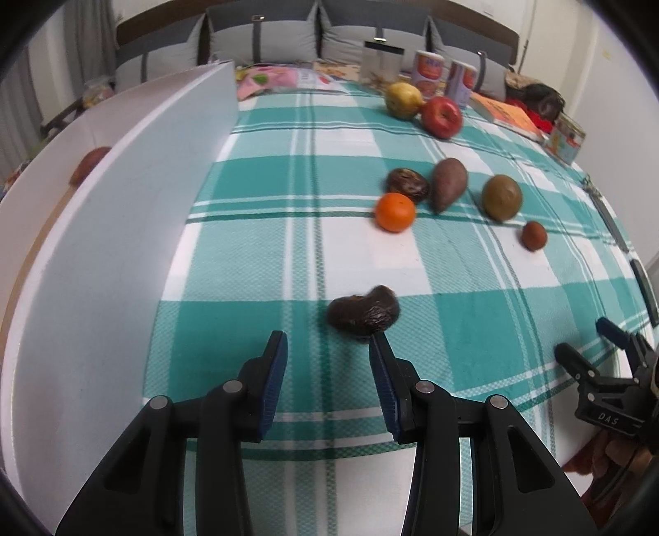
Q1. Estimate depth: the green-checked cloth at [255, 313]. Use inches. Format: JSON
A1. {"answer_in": 6.3}

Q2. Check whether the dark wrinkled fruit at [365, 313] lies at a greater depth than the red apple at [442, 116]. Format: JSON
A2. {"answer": false}

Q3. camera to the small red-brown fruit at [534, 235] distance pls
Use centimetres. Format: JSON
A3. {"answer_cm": 19.4}

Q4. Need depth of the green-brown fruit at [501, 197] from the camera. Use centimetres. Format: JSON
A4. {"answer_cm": 20.1}

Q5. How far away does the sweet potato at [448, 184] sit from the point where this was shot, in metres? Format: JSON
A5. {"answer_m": 0.208}

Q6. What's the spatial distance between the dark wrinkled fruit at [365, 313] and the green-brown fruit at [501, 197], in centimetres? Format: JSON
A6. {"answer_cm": 19.4}

